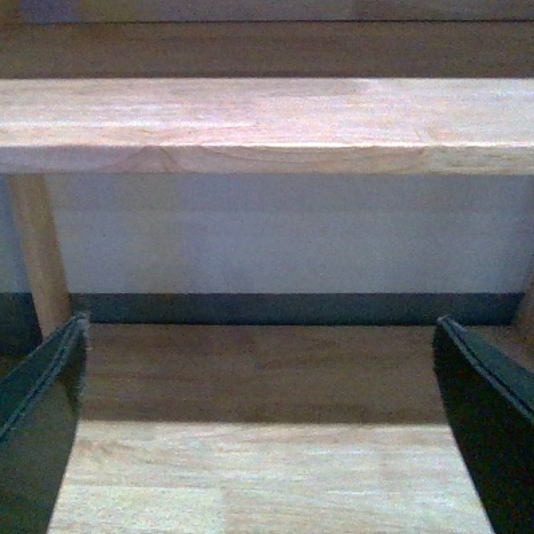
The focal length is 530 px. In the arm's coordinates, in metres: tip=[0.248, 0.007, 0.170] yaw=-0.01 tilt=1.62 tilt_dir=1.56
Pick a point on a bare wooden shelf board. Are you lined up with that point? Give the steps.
Bare wooden shelf board: at (241, 119)
Spot straight below the gripper: (253, 481)
Offset right in the picture ≈ 0.006 m, ignoring height (the point only appears left of the landing spot because of the viewpoint)
Offset up in the picture ≈ 0.211 m
Picture right, in the arm's axes = (cos(yaw), sin(yaw)) = (cos(-0.01), sin(-0.01)) = (1.000, -0.010)
Picture up, in the arm's axes = (-sin(yaw), cos(yaw)) = (0.010, 1.000)
Move = offset right × picture right + offset up × picture up = 0.006 × (1.000, -0.010) + 0.211 × (0.010, 1.000) = (0.008, 0.211) m
Target = tip + move = (0.248, 0.007) + (0.008, 0.211) = (0.256, 0.218) m
Distance to move = √(0.008² + 0.211²) = 0.211 m
Lined up (within 0.02 m)? 0.211 ≥ 0.02, so no
